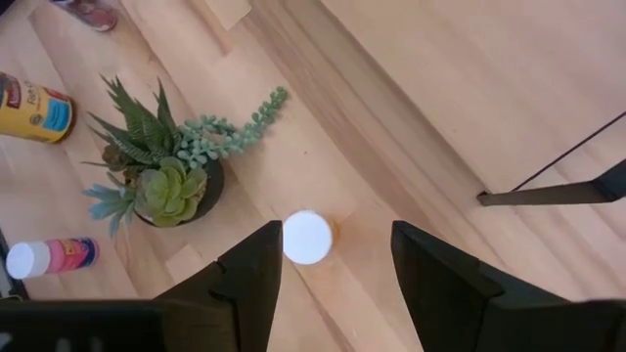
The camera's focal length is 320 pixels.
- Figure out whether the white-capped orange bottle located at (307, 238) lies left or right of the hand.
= left
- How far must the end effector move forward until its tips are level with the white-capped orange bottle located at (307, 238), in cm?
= 13.8
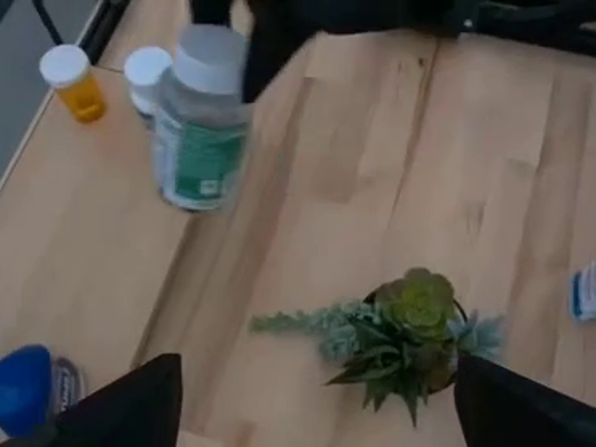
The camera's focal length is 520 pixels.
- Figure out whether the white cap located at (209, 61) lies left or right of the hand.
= left
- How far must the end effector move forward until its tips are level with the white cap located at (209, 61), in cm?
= 23.0
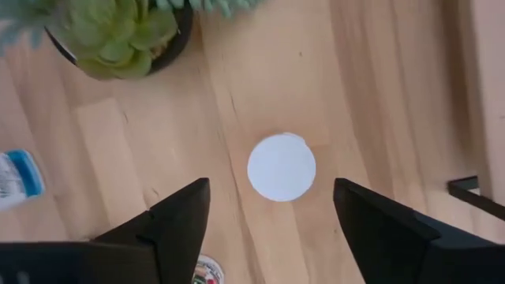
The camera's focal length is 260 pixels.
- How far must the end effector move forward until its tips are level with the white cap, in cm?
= 5.6
